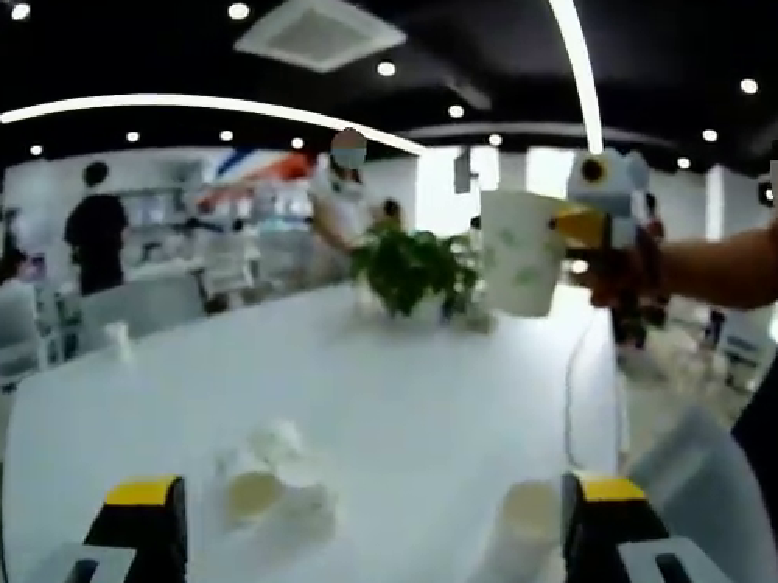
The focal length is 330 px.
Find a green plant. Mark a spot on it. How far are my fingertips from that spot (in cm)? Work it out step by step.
Where the fingertips would meet: at (357, 465), depth: about 12.4 cm
Green plant: at (410, 268), depth: about 80.8 cm
Ahead = object depth - fingertip depth = 80.8 - 12.4 = 68.4 cm
Right of the fingertips: about 11.6 cm
Down from the fingertips: about -22.3 cm
Straight-line distance = sqrt(ahead^2 + right^2 + down^2) = sqrt(68.4^2 + 11.6^2 + (-22.3)^2) = 72.9 cm
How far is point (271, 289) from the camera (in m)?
2.113
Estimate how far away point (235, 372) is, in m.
0.674
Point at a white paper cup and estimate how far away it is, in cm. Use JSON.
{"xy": [523, 251], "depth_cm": 18.3}
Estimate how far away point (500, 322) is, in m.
1.001
